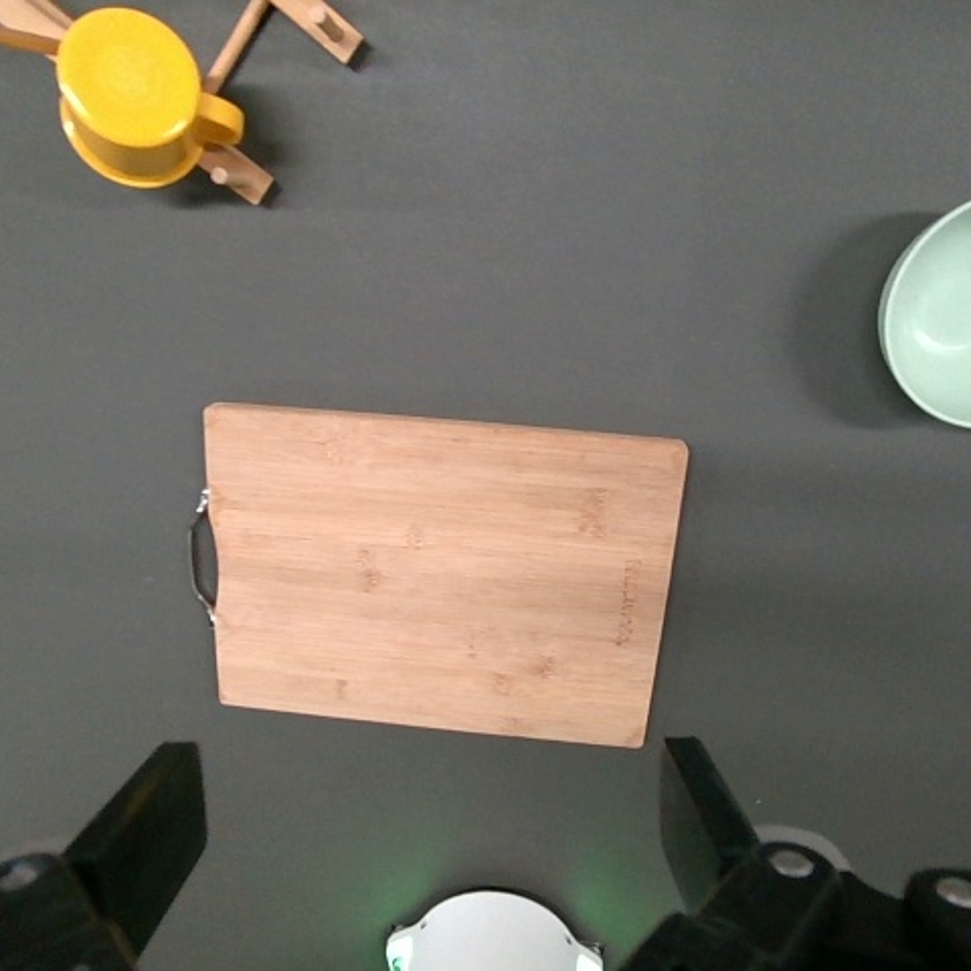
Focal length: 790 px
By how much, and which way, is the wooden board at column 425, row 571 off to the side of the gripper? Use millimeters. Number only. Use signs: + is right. -32
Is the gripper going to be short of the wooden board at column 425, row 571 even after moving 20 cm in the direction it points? Yes.
